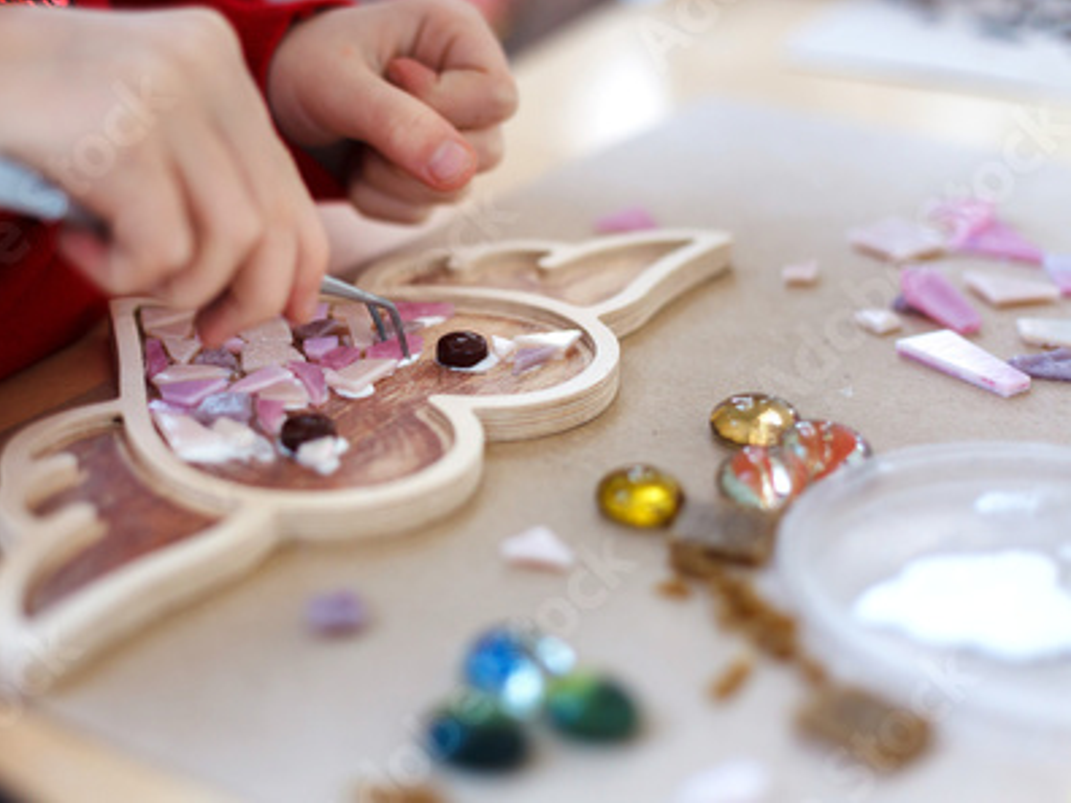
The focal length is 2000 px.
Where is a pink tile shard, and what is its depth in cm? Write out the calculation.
Location: (964, 363)
Opposite edges: (904, 339), (1029, 385)
Size in pixels = sqrt((1029 - 904)^2 + (385 - 339)^2) = 133 px
Actual size ≈ 3.7 cm
Distance from the camera = focal length * actual size / size in pixels = 2000 * 3.7 / 133 = 55.6 cm
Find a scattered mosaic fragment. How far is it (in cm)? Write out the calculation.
Location: (864, 725)
Opposite edges: (804, 707), (926, 747)
Size in pixels = sqrt((926 - 804)^2 + (747 - 707)^2) = 128 px
Actual size ≈ 2.7 cm
Distance from the camera = focal length * actual size / size in pixels = 2000 * 2.7 / 128 = 42.2 cm
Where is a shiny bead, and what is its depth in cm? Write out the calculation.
Location: (590, 707)
Opposite edges: (547, 693), (636, 723)
Size in pixels = sqrt((636 - 547)^2 + (723 - 693)^2) = 94 px
Actual size ≈ 2.0 cm
Distance from the camera = focal length * actual size / size in pixels = 2000 * 2.0 / 94 = 42.6 cm
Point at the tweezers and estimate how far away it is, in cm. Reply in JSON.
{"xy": [50, 198], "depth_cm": 45.3}
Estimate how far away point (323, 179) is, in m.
0.67
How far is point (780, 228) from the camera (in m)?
0.67
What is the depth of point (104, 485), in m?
0.49
